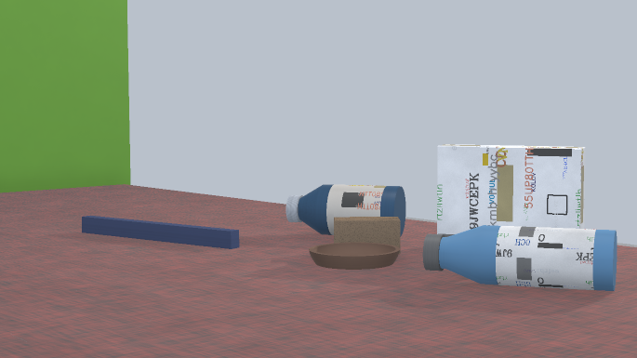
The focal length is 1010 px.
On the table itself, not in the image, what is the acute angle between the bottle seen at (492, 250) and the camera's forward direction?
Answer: Approx. 70 deg
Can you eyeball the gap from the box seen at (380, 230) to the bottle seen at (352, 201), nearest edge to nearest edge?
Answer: Approx. 6.4 cm
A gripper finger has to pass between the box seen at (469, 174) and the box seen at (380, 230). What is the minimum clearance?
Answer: Approx. 4.2 cm
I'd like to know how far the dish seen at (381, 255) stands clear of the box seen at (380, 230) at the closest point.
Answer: Approx. 0.4 cm
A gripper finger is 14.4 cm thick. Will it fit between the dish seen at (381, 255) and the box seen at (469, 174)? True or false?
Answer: False
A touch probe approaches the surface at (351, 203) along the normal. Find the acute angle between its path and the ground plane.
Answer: Approx. 23 deg
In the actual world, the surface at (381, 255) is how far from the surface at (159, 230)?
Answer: Approx. 28.8 cm
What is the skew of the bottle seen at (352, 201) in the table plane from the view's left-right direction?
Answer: Approx. 18 deg
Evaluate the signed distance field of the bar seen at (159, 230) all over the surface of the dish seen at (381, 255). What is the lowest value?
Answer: Approx. 10.8 cm
